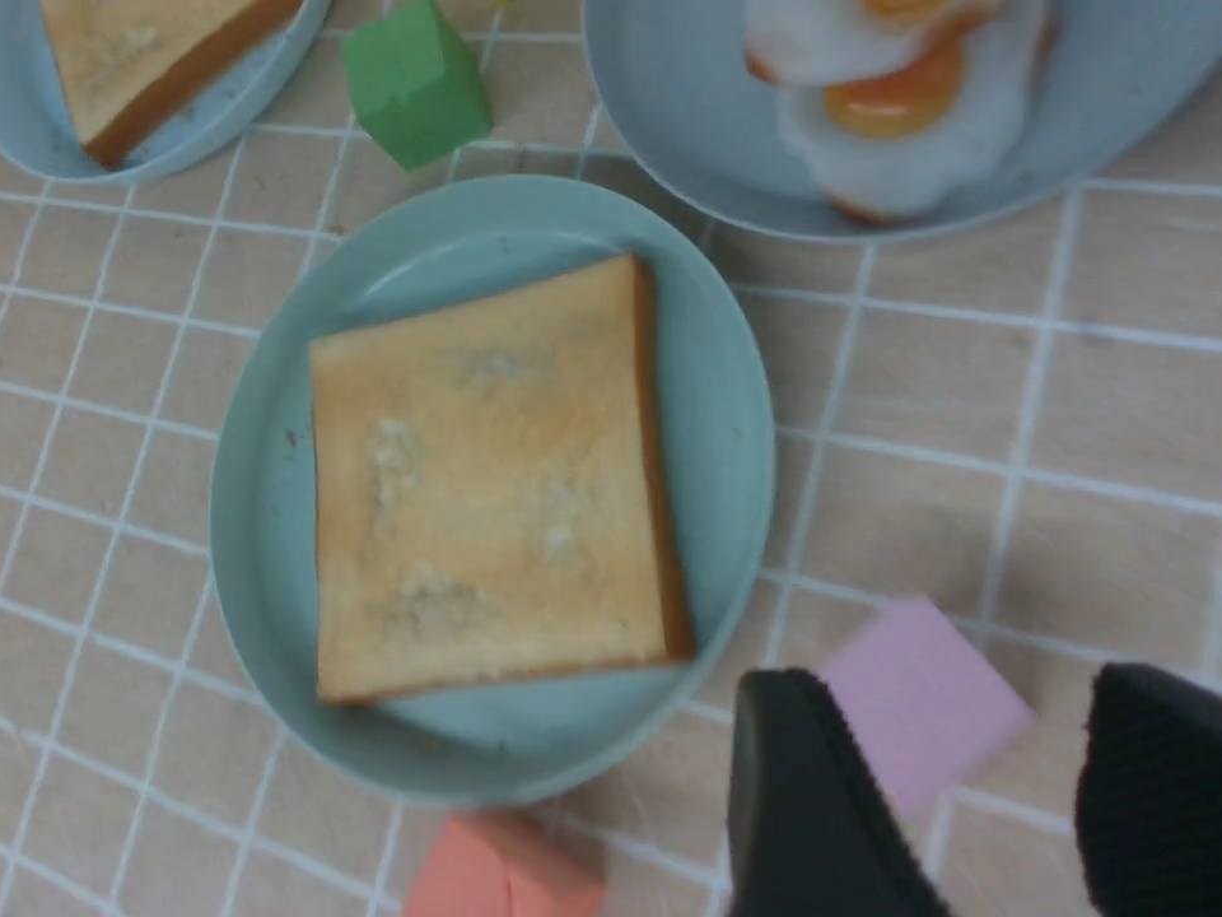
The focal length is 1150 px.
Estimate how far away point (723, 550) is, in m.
0.320
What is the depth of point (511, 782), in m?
0.321
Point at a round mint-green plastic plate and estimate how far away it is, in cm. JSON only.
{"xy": [474, 746], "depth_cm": 34.2}
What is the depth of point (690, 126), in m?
0.366
